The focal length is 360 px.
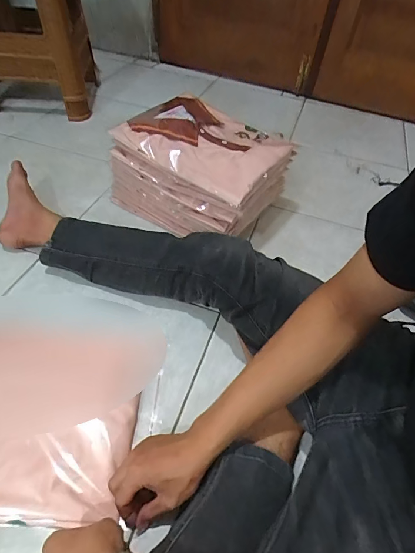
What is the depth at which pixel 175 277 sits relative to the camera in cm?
62.3

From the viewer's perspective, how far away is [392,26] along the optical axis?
1387 mm

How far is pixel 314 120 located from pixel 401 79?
42.1cm

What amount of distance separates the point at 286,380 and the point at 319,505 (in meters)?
0.128

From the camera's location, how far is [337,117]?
1399mm

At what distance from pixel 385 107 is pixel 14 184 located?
4.707ft

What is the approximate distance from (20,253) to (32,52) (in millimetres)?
658

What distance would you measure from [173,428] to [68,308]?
287 millimetres

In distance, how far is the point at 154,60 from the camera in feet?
5.369

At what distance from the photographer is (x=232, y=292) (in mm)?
564

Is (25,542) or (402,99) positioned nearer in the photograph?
(25,542)

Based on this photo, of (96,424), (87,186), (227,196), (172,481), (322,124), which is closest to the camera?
(172,481)

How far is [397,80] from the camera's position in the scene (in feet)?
4.773

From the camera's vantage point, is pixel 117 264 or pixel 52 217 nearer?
pixel 117 264

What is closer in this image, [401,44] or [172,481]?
[172,481]

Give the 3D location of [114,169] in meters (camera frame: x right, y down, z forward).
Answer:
(-0.215, -0.248, 0.825)

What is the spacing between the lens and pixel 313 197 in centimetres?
100.9

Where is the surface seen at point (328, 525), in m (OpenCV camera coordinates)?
(0.119, 0.244, 0.350)

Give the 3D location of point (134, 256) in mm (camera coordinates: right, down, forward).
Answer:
(-132, -36, 648)

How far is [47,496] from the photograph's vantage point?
1.496ft

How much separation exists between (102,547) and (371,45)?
1.719m

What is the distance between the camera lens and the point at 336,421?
16.87 inches

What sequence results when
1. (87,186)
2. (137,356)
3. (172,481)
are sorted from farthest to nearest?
(87,186), (137,356), (172,481)
